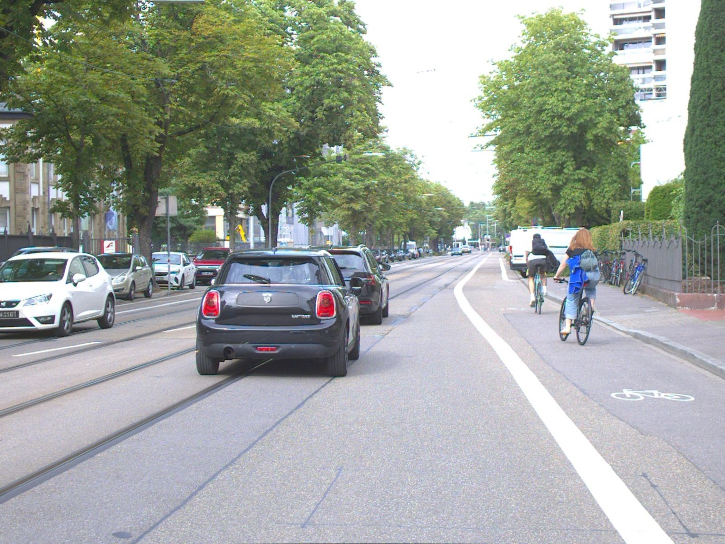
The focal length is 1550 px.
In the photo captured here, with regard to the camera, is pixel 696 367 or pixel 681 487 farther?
pixel 696 367

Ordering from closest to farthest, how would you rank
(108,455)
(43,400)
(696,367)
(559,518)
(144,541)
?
(144,541), (559,518), (108,455), (43,400), (696,367)

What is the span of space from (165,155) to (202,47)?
471cm

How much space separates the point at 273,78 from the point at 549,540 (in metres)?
44.5

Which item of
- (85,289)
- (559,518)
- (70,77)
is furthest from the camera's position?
(70,77)

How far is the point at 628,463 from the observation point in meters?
11.0

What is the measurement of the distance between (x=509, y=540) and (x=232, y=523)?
1527 millimetres

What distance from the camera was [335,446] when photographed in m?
11.5

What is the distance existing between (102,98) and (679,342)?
2638 centimetres

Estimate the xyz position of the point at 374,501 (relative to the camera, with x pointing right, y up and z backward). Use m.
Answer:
(0.07, -1.36, -9.25)

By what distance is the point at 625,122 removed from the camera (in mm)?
78430

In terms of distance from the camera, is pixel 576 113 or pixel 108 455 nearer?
pixel 108 455

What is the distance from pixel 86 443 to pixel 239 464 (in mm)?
1503

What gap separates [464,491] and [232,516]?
5.59 feet

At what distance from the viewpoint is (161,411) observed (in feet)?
44.9

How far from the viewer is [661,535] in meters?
8.34

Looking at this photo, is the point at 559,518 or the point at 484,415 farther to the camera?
the point at 484,415

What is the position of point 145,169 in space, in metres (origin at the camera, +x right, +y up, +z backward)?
(-7.60, 3.58, -54.43)

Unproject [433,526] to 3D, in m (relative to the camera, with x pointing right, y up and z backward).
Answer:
(0.39, -1.37, -8.42)

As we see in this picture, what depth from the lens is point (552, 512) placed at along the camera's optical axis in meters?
8.98

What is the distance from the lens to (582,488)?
9825 mm

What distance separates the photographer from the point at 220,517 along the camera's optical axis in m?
8.65

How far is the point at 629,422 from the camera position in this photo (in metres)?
13.4
